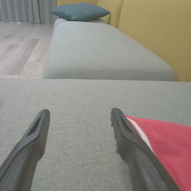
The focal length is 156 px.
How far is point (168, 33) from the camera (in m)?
0.760
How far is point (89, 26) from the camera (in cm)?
125.3
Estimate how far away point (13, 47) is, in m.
1.849
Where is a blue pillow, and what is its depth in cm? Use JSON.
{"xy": [79, 11], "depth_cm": 153.4}
